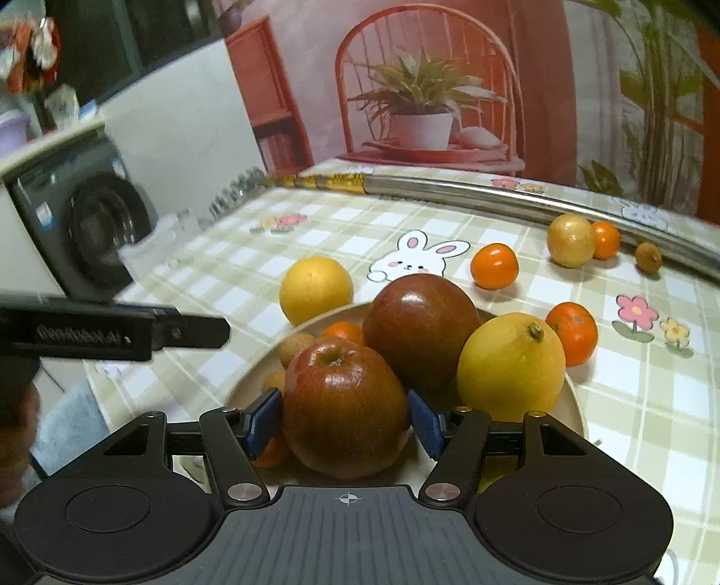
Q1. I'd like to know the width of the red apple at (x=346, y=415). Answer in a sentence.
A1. A grasp on the red apple at (x=346, y=415) requires a jaw opening of about 4.8 cm.

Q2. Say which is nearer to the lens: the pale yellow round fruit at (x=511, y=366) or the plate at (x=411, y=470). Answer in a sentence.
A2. When the pale yellow round fruit at (x=511, y=366) and the plate at (x=411, y=470) are compared by distance to the camera, the closer is the pale yellow round fruit.

